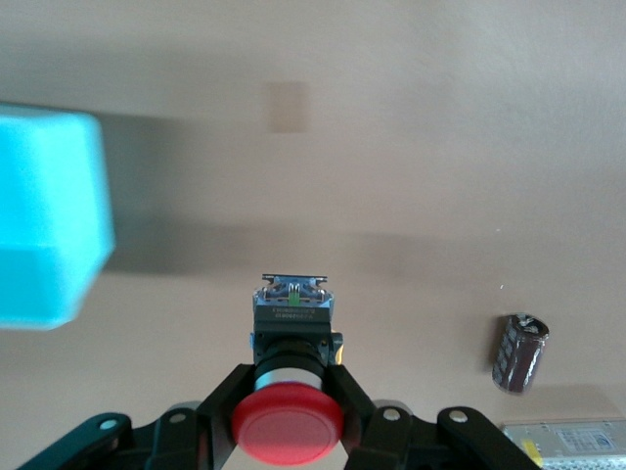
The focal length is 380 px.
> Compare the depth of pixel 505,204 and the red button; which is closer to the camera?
The red button
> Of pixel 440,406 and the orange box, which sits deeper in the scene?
Not in the image
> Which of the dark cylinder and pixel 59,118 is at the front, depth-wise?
Pixel 59,118
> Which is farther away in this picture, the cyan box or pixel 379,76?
Pixel 379,76
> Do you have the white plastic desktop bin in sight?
No
